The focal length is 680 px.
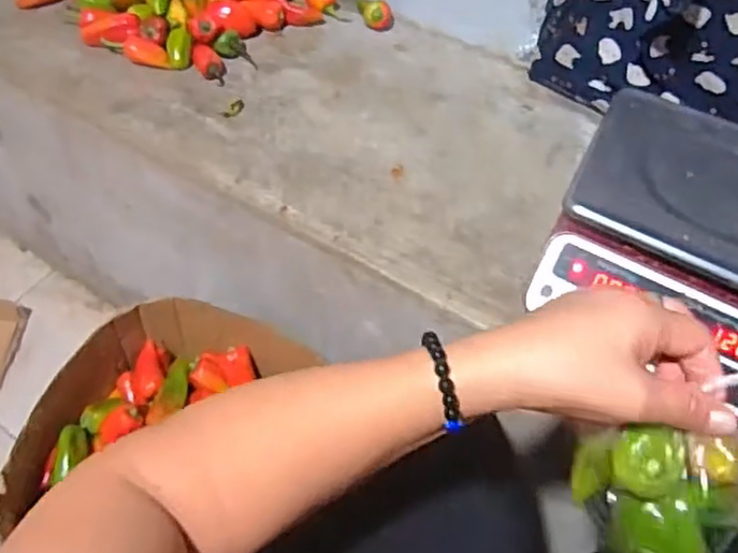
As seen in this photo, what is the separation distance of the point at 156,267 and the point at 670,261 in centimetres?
70.0

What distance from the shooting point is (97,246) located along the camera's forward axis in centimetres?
107.1

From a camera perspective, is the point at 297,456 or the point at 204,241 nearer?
the point at 297,456

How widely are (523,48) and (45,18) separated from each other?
0.707 m

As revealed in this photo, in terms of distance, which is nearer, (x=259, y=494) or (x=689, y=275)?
(x=259, y=494)

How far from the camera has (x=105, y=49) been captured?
90.1 centimetres

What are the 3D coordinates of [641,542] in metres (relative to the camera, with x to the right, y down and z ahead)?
(0.135, 0.129, 0.383)

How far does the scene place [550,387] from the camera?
357mm

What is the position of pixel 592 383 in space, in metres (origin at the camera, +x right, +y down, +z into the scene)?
(0.107, 0.049, 0.353)

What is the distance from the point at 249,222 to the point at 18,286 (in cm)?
65.5

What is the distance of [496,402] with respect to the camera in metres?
0.359

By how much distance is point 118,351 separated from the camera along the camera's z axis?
91.7 cm

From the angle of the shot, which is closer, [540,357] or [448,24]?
[540,357]

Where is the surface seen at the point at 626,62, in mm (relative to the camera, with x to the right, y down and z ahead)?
(326, -275, 850)

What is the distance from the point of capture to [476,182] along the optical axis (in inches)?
31.83

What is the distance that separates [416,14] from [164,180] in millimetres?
463

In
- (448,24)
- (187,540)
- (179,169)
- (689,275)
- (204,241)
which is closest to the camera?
(187,540)

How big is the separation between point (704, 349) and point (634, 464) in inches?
2.67

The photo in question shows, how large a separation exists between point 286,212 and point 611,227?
0.333 metres

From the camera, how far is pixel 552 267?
661mm

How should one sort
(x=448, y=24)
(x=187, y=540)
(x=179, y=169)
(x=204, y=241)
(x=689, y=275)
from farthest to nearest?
(x=448, y=24) → (x=204, y=241) → (x=179, y=169) → (x=689, y=275) → (x=187, y=540)

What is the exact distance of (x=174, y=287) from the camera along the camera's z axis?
1.023 meters

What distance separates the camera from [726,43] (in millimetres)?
783
